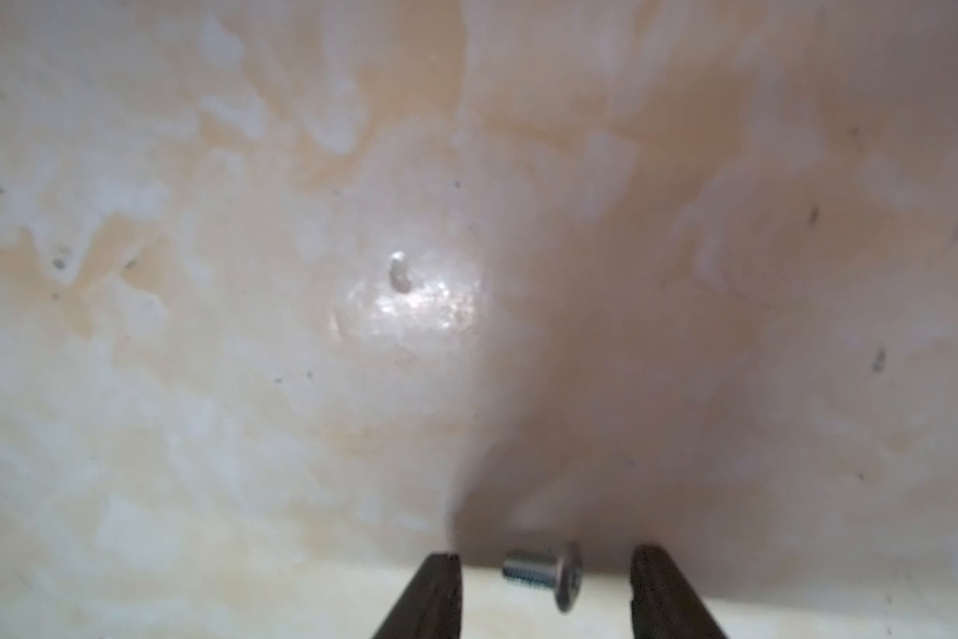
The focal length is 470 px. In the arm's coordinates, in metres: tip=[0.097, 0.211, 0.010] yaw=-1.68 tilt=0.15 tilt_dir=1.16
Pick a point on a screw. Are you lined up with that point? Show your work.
Screw: pixel (551, 570)
Where the gripper would land: (542, 579)
Offset right in the image ≈ 0.002 m
Offset up in the image ≈ 0.002 m
Image right, in the arm's axes = (cos(yaw), sin(yaw)) = (cos(-1.68), sin(-1.68)) = (-0.109, -0.994)
Image up, in the arm's axes = (-sin(yaw), cos(yaw)) = (0.994, -0.109)
Move = offset right * image right + offset up * image up = 0.002 * (-0.109, -0.994) + 0.002 * (0.994, -0.109) = (0.002, -0.002) m
Target = tip + move = (0.097, 0.211) + (0.002, -0.002) = (0.099, 0.209) m
Length of the move = sqrt(0.002^2 + (-0.002)^2) = 0.003 m
Lined up (within 0.02 m)? 0.003 < 0.02, so yes
